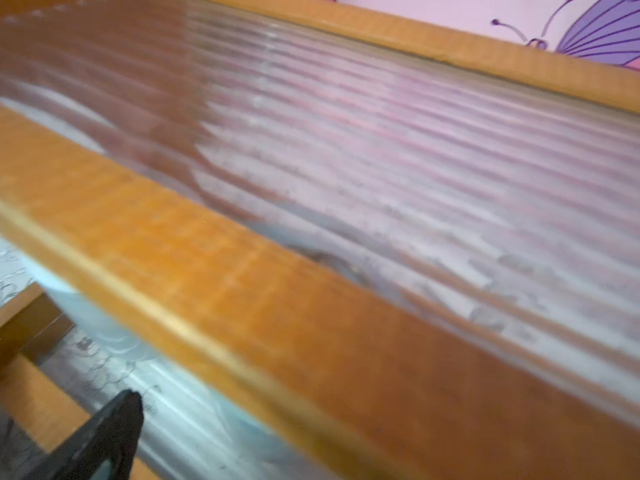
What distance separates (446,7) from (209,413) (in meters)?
0.480

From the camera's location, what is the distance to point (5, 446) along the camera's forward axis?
0.433 ft

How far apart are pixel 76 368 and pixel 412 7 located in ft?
1.706

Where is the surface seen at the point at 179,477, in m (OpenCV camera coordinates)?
(-0.073, 0.115, 0.142)

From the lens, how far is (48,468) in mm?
55

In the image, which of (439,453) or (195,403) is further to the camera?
(195,403)

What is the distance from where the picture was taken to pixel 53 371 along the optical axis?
157 mm

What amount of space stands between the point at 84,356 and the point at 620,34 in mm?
506

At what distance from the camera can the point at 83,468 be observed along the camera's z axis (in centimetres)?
6.1

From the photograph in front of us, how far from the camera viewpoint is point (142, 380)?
0.164 metres

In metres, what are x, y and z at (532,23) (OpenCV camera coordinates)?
(0.221, -0.213, 0.343)

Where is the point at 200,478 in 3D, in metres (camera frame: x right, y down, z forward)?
(-0.063, 0.116, 0.144)

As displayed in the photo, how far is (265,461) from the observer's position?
0.153 meters

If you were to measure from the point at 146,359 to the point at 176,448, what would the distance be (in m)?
0.049

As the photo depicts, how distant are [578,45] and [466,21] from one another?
0.116 meters

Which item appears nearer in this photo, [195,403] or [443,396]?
[443,396]

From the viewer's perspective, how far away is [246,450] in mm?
154

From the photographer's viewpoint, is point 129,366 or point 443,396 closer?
point 443,396

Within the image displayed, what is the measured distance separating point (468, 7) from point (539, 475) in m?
0.464

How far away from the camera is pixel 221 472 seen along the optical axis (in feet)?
0.484

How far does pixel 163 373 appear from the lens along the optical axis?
16.9 centimetres
